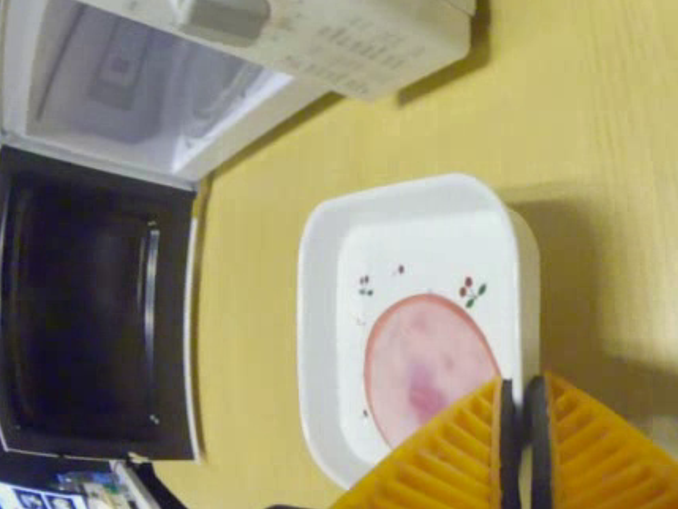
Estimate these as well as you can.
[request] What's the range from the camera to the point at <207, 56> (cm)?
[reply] 43.5 cm.
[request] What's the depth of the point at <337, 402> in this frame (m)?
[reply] 0.239 m.
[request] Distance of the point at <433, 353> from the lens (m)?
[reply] 0.192 m.
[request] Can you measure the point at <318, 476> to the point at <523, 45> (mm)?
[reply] 334 mm.
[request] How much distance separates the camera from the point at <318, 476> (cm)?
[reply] 32.9 cm.
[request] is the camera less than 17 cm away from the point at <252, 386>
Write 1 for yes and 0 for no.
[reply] 0
